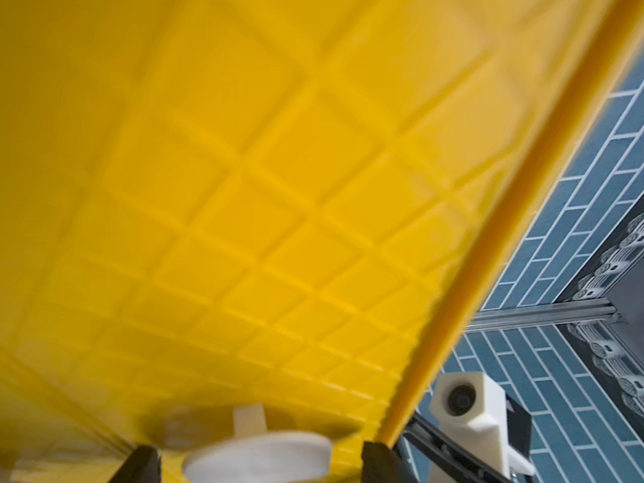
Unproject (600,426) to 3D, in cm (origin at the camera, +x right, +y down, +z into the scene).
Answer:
(51.8, 33.1, 75.6)

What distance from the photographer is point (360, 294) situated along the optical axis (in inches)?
2.46

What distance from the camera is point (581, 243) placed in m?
0.765

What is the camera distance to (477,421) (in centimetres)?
20.2

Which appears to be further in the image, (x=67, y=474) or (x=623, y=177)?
(x=623, y=177)

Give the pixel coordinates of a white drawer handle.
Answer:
(274, 456)

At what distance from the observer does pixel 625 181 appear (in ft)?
2.188

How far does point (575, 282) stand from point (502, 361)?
0.222 m

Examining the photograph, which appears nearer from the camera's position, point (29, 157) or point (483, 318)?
point (29, 157)

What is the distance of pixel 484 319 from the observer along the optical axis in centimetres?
87.6

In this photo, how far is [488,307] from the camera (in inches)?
34.71

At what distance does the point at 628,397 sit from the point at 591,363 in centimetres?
7.3

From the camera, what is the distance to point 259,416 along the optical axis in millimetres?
82

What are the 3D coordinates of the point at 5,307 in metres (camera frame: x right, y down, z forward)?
(-0.049, 0.009, 0.045)

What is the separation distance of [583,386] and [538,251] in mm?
288

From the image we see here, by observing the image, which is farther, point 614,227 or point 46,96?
point 614,227

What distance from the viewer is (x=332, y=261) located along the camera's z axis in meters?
0.055

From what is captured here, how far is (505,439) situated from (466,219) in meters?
0.186
